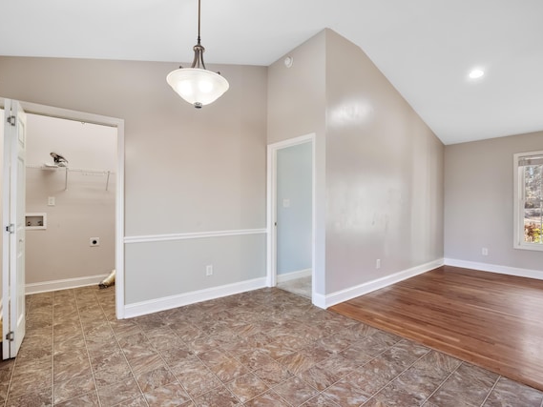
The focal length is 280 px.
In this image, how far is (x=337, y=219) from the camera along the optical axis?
342 centimetres

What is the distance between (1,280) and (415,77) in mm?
5159

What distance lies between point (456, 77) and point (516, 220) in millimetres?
2733

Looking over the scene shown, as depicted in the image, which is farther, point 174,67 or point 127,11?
point 174,67

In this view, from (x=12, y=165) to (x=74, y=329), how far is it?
5.29 feet

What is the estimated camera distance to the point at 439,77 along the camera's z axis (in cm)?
393

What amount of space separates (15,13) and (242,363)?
3.08 meters

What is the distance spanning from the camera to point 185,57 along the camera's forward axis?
3.07 meters

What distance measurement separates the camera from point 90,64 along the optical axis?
9.07ft

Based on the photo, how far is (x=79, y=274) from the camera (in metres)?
3.97

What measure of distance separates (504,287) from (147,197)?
16.4 ft

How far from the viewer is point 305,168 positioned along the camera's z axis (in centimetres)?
459

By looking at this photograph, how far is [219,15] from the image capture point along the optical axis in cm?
253

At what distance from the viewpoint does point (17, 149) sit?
7.09 feet

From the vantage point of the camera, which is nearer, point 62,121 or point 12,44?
point 12,44

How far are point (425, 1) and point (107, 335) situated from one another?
436 cm

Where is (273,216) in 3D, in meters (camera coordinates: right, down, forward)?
(0.02, 0.19, 4.00)

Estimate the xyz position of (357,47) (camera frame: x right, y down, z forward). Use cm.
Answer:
(108, -197, 362)

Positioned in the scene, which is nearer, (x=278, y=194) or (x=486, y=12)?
(x=486, y=12)

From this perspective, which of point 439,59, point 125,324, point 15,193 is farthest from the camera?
point 439,59

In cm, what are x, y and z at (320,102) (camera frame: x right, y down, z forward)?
(55, -116, 328)

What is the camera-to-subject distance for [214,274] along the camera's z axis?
3.55m

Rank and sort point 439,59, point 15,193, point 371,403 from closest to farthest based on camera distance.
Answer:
1. point 371,403
2. point 15,193
3. point 439,59
